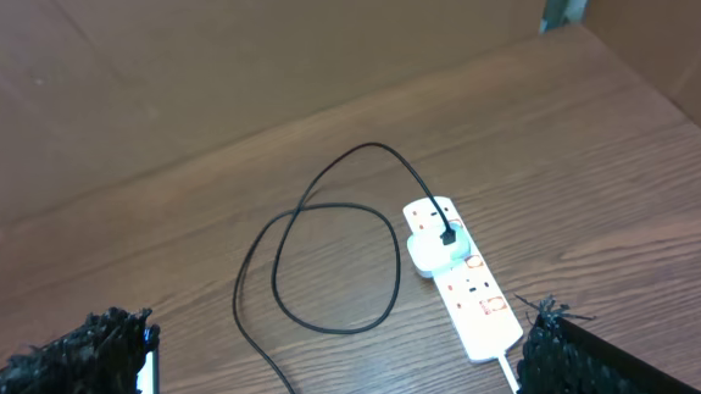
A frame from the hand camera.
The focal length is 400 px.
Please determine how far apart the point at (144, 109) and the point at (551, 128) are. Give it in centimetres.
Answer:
62 cm.
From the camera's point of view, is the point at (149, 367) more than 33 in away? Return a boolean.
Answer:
False
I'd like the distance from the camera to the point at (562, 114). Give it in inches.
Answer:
23 in.
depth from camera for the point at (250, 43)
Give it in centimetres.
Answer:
57 cm.
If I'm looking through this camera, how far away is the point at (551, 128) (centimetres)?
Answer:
58 cm.
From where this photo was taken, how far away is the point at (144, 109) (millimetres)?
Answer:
612 mm.
